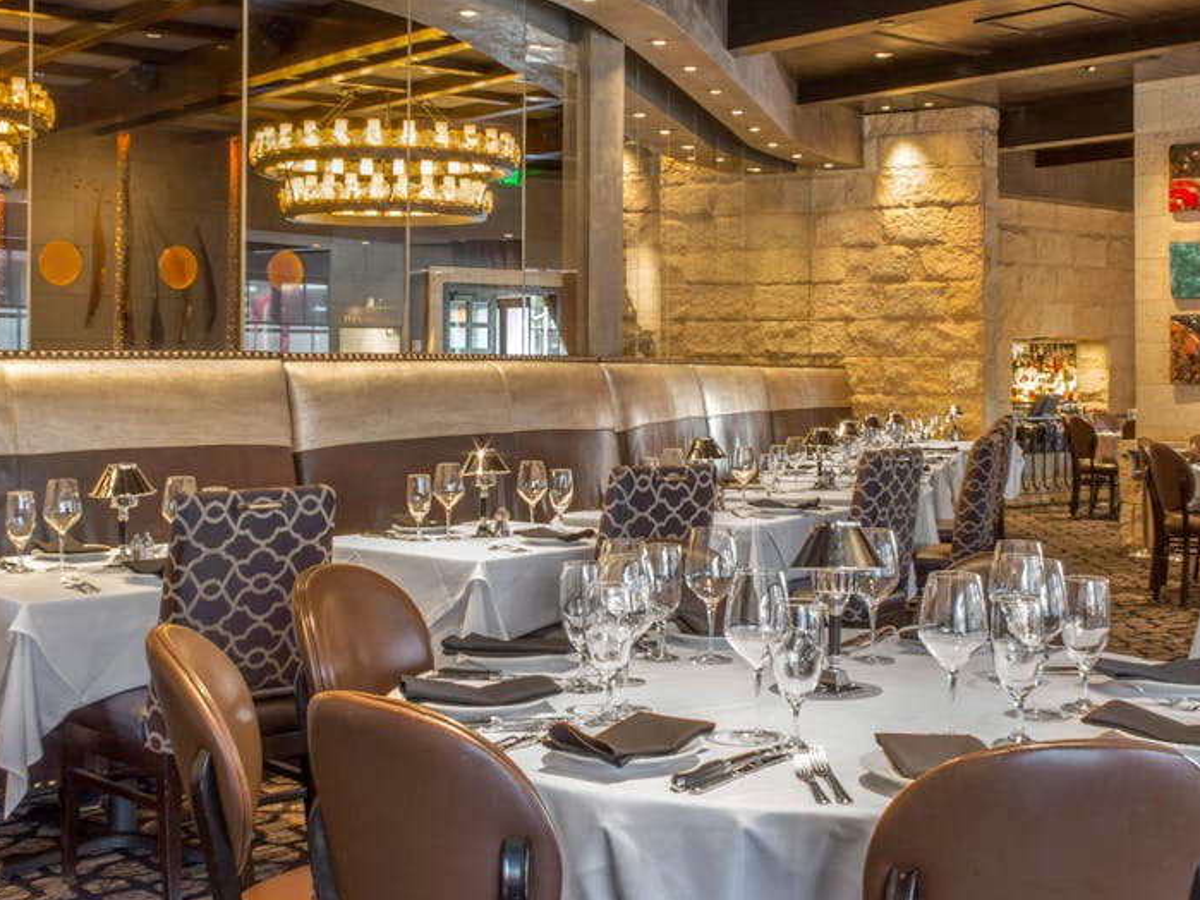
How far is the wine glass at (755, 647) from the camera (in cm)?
235.5
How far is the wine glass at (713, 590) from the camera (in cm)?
271.9
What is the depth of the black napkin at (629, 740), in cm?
225.2
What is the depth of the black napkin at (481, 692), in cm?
258.6
